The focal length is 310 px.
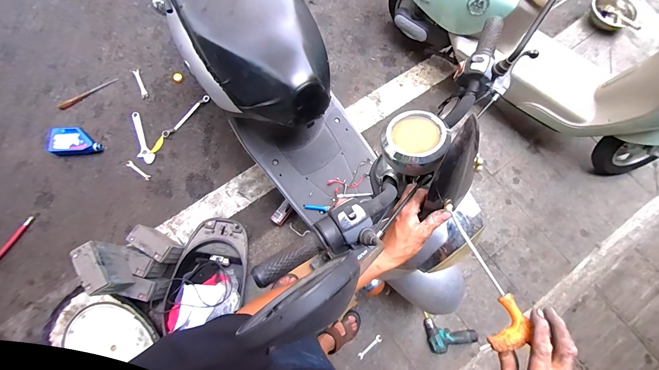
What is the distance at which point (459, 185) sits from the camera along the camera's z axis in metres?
0.57

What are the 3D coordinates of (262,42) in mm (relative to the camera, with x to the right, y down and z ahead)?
(-191, -410, 876)

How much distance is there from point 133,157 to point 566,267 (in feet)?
6.97

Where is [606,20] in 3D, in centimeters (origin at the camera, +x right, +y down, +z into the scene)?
(156.4, -93.1, 173.0)

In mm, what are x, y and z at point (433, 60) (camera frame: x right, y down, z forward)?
(574, -690, 1691)

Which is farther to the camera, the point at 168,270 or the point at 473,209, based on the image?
the point at 168,270

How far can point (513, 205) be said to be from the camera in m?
1.53

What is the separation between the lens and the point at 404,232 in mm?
502

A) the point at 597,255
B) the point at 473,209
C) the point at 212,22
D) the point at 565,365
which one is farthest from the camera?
the point at 597,255

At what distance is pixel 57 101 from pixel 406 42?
1835 millimetres

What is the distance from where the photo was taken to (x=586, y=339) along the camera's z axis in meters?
1.39

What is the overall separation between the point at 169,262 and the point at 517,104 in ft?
5.63

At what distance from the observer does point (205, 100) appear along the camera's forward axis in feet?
5.16

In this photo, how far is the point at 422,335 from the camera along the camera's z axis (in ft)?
4.42

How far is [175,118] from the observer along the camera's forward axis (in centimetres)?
155.2

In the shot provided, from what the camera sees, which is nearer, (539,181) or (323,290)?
(323,290)

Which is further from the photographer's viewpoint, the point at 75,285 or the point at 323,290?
the point at 75,285

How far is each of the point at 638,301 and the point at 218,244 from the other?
1933mm

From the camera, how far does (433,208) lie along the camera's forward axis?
507 millimetres

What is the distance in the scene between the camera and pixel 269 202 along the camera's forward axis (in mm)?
1439

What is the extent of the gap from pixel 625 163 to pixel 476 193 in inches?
29.76

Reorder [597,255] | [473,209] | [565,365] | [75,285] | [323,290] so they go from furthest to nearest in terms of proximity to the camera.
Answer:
[597,255]
[75,285]
[473,209]
[565,365]
[323,290]

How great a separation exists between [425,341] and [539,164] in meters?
1.09
